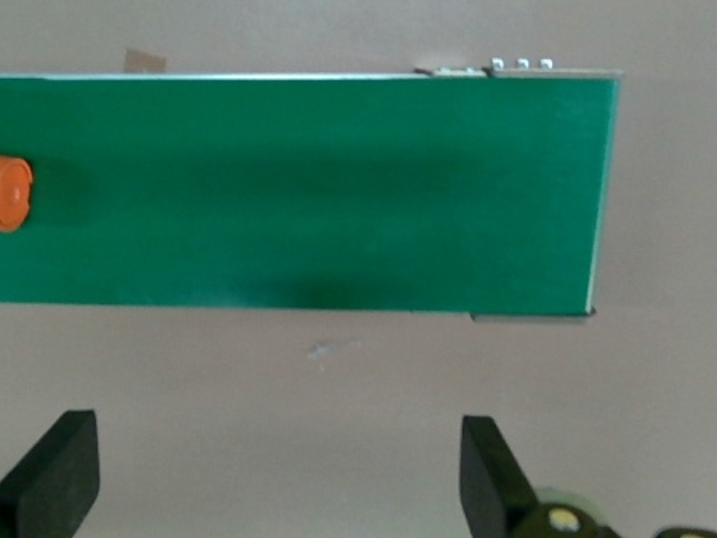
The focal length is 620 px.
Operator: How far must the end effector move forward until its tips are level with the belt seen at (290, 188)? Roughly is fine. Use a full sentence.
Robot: The forward offset of the belt from the gripper's fingertips along the gripper's axis is 226 mm.
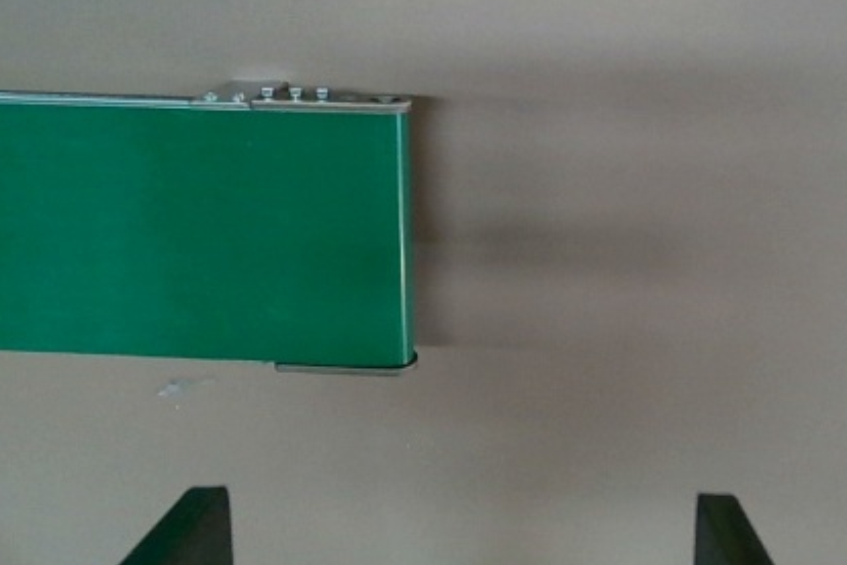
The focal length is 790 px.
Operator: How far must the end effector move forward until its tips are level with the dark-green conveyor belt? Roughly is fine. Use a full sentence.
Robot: The forward offset of the dark-green conveyor belt from the gripper's fingertips along the gripper's axis is 280 mm.
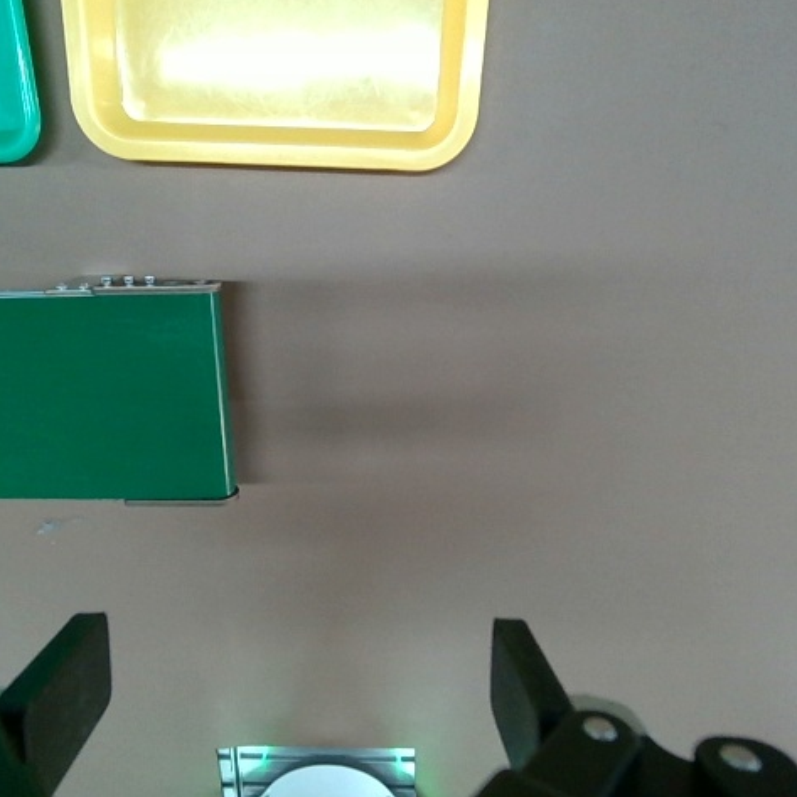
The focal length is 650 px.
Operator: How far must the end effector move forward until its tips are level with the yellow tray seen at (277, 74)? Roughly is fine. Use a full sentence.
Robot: The forward offset of the yellow tray from the gripper's fingertips along the gripper's axis is 305 mm.
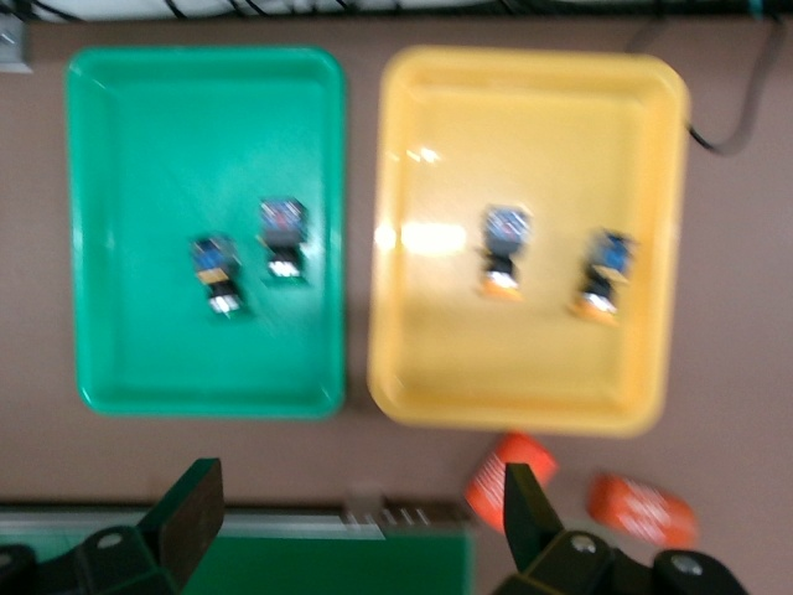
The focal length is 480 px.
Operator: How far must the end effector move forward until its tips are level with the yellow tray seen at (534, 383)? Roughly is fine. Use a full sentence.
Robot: The forward offset of the yellow tray seen at (534, 383) from the gripper's fingertips along the gripper's axis is 292 mm.
